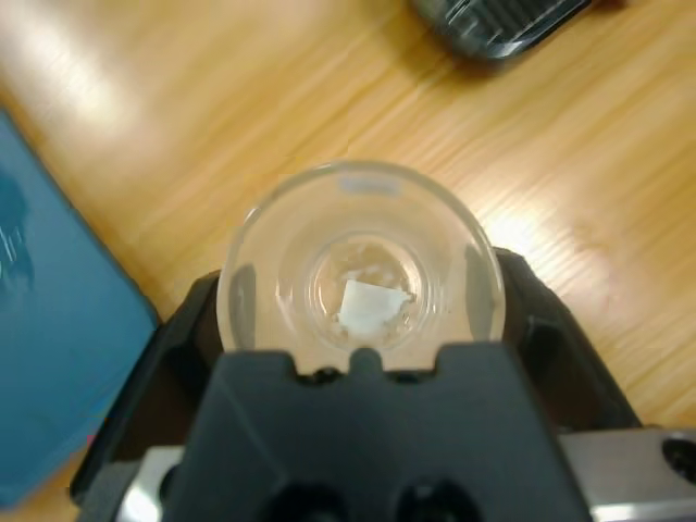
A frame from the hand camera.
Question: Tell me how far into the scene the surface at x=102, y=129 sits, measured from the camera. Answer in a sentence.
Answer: The distance between the lens and the surface at x=102, y=129 is 17.3 centimeters.

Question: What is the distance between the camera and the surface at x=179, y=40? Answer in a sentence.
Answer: The scene depth at the surface at x=179, y=40 is 16.9 centimeters.

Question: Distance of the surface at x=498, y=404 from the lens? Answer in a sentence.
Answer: The distance between the camera and the surface at x=498, y=404 comes out to 4.8 centimeters.

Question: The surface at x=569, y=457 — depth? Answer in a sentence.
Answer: The distance between the lens and the surface at x=569, y=457 is 4.7 centimeters.

